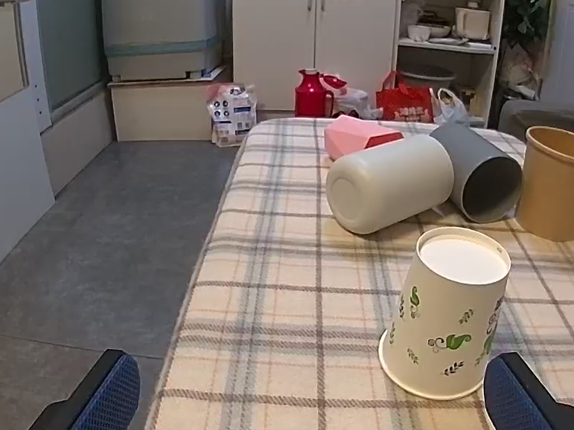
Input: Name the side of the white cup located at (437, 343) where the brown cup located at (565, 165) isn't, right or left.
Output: left
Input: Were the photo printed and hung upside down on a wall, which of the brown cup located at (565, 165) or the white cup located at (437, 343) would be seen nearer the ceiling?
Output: the white cup
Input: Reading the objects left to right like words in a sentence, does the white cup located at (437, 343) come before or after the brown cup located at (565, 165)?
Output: before
